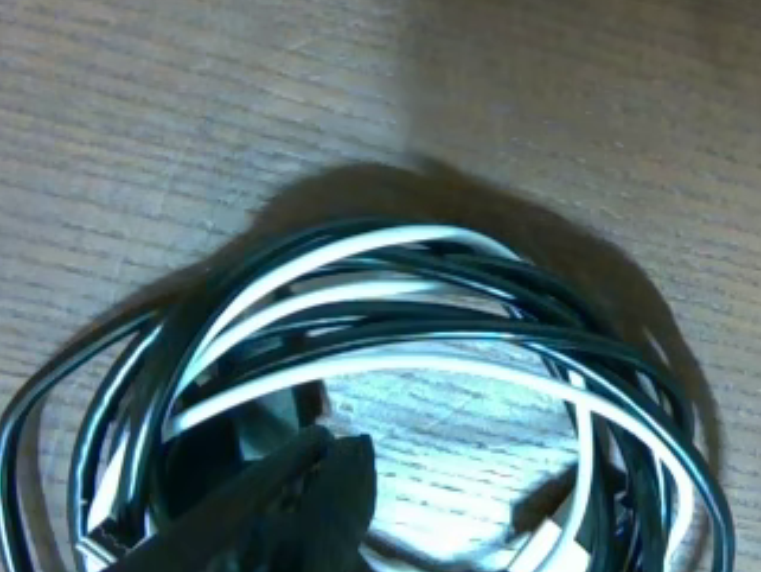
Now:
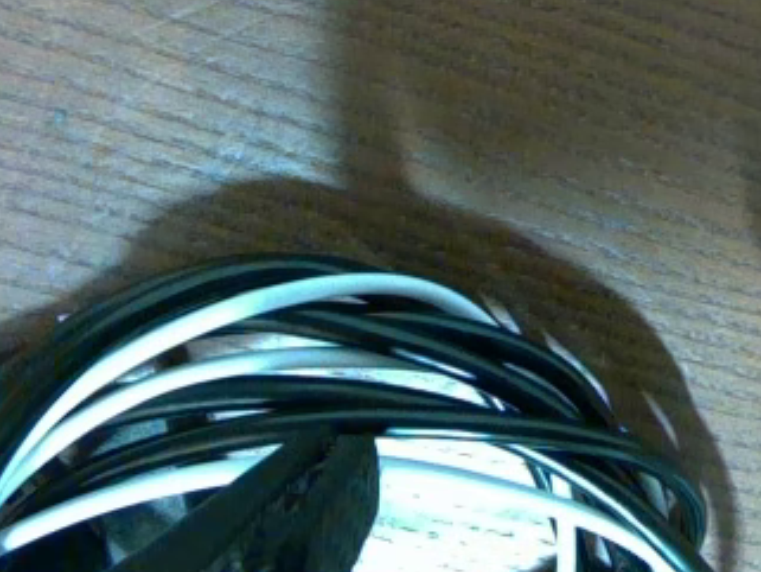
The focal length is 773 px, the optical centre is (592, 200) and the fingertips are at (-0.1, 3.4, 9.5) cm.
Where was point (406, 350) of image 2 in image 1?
[462, 285]
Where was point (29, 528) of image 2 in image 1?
[195, 413]
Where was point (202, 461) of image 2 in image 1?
[313, 360]
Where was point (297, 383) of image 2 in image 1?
[377, 305]
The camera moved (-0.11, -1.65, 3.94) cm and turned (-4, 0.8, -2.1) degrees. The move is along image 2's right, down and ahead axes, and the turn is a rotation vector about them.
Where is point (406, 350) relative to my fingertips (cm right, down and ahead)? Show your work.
Match in image 1: (462, 285)
Lens distortion: small
With the camera's turn undone = (462, 285) rotated by (4, -0.8, 2.1) degrees = (450, 226)
Shift in y = 226 − 350 = -124 px
Pixels from centre = 226 − 200 = 26 px
Depth = (focal length × move down − pixels from centre × move ahead) ÷ shift = (773 × (-1.65) − 26 × 3.94) ÷ (-124) = (-1275.45 − 102.44) ÷ (-124) = -1377.89 ÷ (-124) = 11.1 cm
Right of the camera = (x − centre x) × depth ÷ focal length = (406 − 592) × 11.1 ÷ 773 = -2.7 cm
Down from the camera = (y − centre y) × depth ÷ focal length = (350 − 200) × 11.1 ÷ 773 = 2.2 cm
From the fingertips = (right, down, depth) − fingertips = (-2.7, 2.2, 11.1) − (-0.1, 3.4, 9.5) = (-2.6, -1.2, 1.6) cm
Between the fingers? no
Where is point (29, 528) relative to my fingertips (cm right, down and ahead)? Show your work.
Match in image 1: (195, 413)
Lens distortion: small
With the camera's turn undone = (195, 413) rotated by (4, -0.8, 2.1) degrees = (181, 343)
Shift in y = 343 − 528 = -185 px
Pixels from centre = 343 − 200 = 143 px
Depth = (focal length × move down − pixels from centre × move ahead) ÷ shift = (773 × (-1.65) − 143 × 3.94) ÷ (-185) = (-1275.45 − 563.42) ÷ (-185) = -1838.87 ÷ (-185) = 9.9 cm
Right of the camera ≈ -7.4 cm
Down from the camera ≈ 4.3 cm
From the fingertips = (right, down, depth) − fingertips = (-7.4, 4.3, 9.9) − (-0.1, 3.4, 9.5) = (-7.3, 0.9, 0.4) cm
Between the fingers? no
